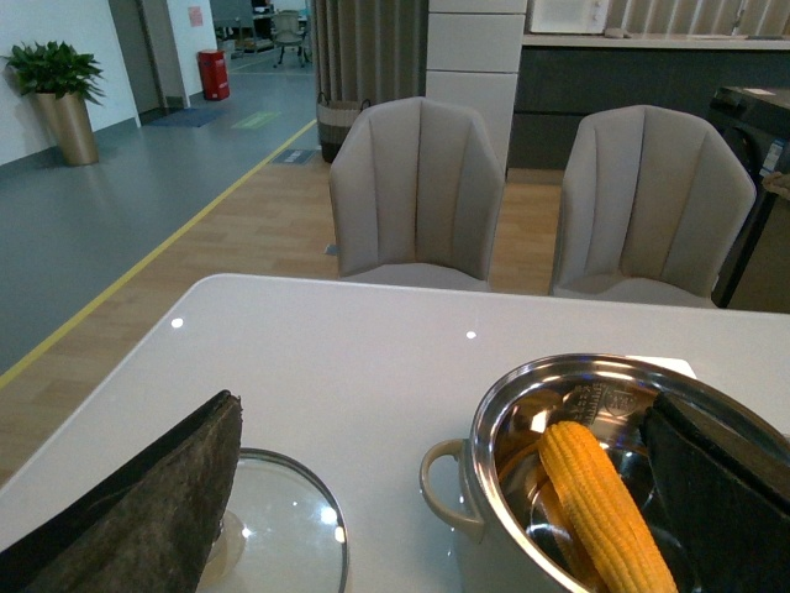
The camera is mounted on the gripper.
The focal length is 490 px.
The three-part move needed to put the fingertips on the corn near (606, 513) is six inches right, nine inches down and six inches forward.
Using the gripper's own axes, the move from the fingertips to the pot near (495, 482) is two inches right, eight inches down and six inches forward.
